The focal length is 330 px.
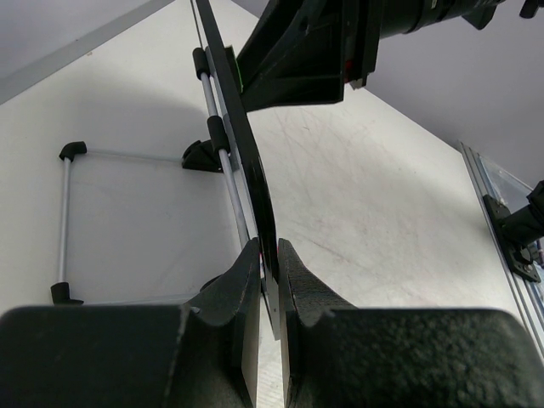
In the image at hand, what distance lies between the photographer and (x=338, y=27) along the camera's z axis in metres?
0.21

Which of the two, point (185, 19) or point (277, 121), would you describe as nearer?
point (277, 121)

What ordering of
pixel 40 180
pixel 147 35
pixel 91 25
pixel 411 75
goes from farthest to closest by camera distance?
pixel 411 75 → pixel 147 35 → pixel 91 25 → pixel 40 180

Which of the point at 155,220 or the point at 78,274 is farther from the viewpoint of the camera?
the point at 155,220

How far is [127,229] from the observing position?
284mm

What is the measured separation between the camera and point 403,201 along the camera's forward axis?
21.27 inches

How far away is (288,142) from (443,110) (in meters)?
0.54

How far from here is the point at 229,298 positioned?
3.21 inches

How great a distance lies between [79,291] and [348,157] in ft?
1.39

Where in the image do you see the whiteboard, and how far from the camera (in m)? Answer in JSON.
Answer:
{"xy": [246, 144], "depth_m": 0.125}

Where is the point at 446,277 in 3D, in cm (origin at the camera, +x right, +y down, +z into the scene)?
(24.6, 9.7, 47.4)

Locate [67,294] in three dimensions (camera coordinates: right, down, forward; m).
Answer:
(-0.145, 0.060, 0.231)

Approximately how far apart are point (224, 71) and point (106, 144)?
0.23 metres

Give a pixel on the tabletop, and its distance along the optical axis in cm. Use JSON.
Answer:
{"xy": [382, 212], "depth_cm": 49.1}

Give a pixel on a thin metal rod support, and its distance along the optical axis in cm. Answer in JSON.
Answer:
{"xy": [65, 212], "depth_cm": 26.5}

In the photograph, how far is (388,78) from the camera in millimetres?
785

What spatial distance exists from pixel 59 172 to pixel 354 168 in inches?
15.56

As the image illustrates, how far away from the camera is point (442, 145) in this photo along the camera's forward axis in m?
0.79

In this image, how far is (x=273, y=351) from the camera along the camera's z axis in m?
0.28

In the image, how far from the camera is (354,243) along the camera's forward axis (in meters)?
0.42
